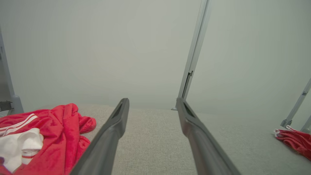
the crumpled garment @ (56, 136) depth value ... 21.6 centimeters.
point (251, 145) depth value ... 34.2 centimeters.
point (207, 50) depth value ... 70.4 centimeters.
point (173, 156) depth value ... 26.7 centimeters.
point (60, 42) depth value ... 57.6 centimeters.
